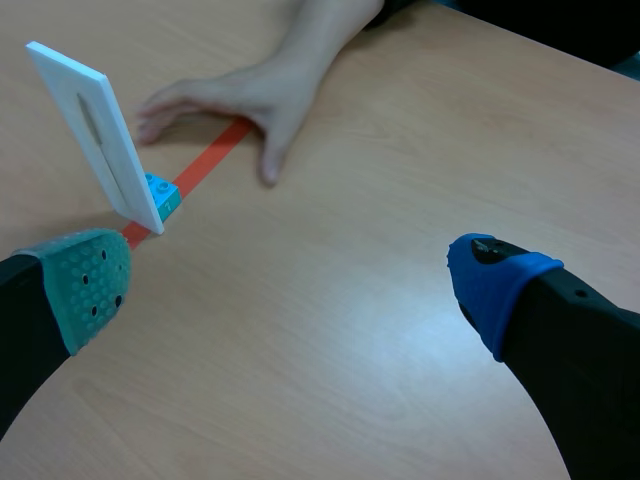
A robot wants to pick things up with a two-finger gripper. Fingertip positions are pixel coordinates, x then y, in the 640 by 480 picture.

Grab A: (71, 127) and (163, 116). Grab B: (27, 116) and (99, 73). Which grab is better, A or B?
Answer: B

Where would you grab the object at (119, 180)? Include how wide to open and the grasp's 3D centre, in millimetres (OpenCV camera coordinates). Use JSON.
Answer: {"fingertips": [[28, 93], [139, 122]], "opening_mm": 72, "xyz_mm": [-146, -78, 232]}

